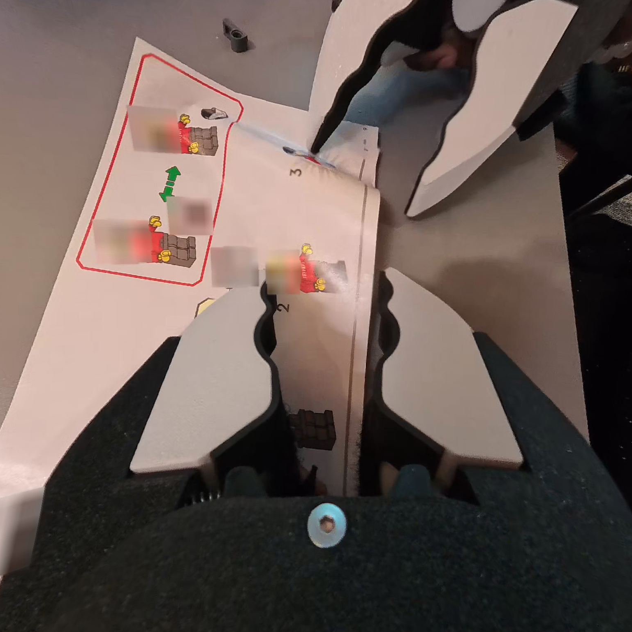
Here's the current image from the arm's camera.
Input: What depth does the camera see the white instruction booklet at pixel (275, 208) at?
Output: about 15.8cm
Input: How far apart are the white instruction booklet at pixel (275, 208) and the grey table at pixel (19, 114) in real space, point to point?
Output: about 12.4cm
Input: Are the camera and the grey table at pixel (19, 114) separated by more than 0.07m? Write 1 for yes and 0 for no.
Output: 1
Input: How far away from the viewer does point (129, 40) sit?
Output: about 17.1cm
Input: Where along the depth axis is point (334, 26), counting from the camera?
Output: about 13.4cm
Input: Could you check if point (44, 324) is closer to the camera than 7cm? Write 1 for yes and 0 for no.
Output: 0
